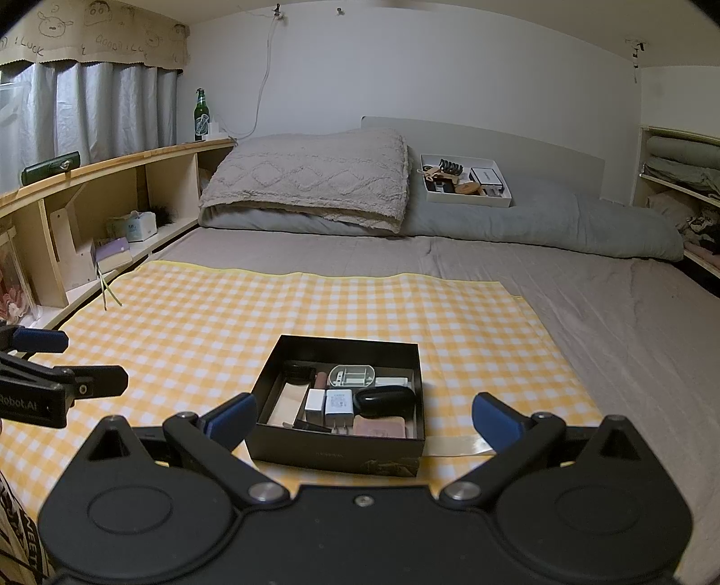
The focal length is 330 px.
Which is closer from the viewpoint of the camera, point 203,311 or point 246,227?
point 203,311

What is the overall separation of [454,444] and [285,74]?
1475mm

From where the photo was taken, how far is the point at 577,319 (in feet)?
2.209

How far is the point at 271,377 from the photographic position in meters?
0.437

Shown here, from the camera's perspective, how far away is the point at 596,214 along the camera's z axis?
108.7cm

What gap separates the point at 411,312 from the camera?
0.677 m

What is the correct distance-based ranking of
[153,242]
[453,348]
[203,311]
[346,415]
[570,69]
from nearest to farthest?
[346,415] → [453,348] → [203,311] → [153,242] → [570,69]

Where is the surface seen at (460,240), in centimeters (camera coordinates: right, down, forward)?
(32.4, -25.0, 112.1)

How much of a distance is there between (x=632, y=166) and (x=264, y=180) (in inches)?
68.92

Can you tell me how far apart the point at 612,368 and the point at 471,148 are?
3.614 feet

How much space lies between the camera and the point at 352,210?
1.054 m

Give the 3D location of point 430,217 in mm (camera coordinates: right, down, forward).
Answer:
(213, -323, 1096)

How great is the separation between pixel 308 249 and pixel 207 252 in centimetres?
30.6

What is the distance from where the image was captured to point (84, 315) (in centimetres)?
54.0

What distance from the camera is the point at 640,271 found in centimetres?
94.0

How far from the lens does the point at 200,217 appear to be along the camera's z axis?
1.076m

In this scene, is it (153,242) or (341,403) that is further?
(153,242)

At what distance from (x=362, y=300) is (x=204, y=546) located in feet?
2.243

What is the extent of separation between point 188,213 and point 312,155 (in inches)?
20.46

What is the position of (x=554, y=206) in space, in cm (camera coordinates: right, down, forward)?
(71.9, -40.8, 110.3)

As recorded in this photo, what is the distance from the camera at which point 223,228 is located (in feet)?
3.564

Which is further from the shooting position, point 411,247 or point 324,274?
point 411,247

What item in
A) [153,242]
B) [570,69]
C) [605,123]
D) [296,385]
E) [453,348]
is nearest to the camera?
[296,385]
